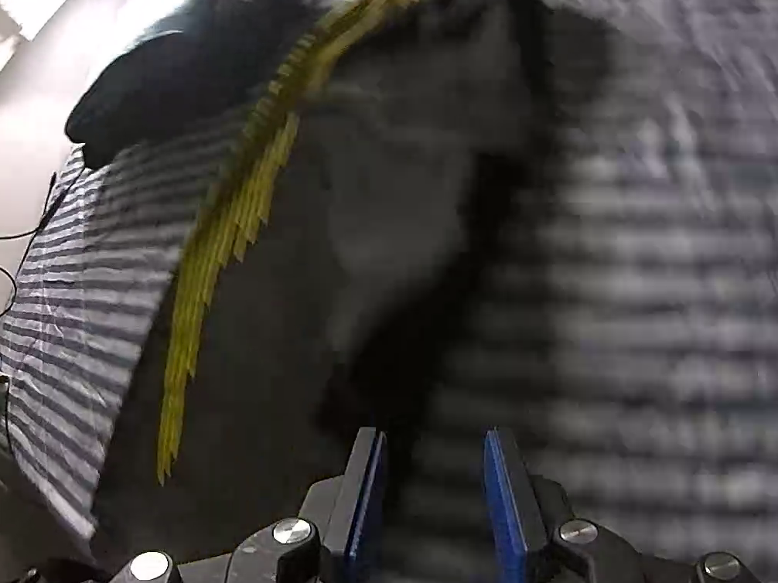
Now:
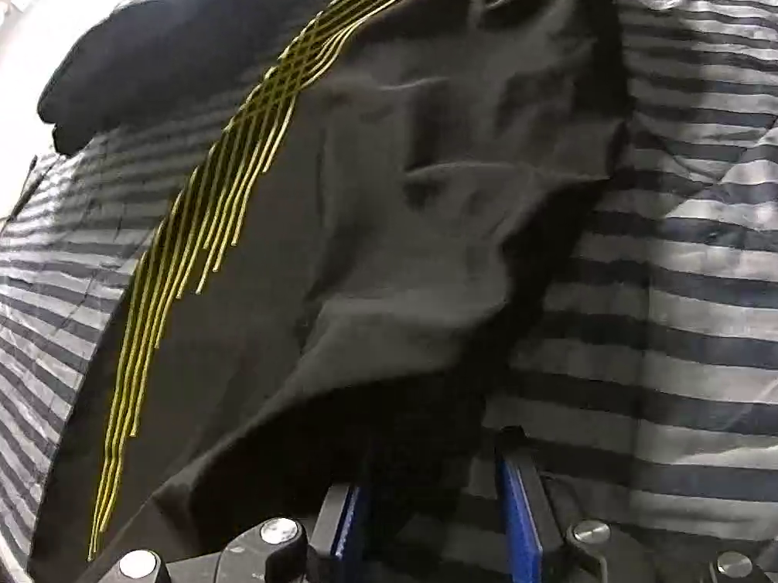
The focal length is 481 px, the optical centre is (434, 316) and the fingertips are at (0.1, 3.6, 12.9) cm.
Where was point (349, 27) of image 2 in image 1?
[338, 51]
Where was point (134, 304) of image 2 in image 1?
[181, 285]
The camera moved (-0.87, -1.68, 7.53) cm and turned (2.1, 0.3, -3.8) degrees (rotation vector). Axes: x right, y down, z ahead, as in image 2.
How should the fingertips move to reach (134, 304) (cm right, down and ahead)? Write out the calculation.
Match in image 1: (181, 285)
Lens distortion: too large to triangulate
Estimated depth: about 18.6 cm
Right of the camera: about -13.6 cm
Down from the camera: about -0.6 cm
Offset = (right, down, depth) - fingertips = (-13.6, -0.6, 18.6) - (0.1, 3.6, 12.9) = (-13.7, -4.2, 5.7) cm
Between the fingers? no
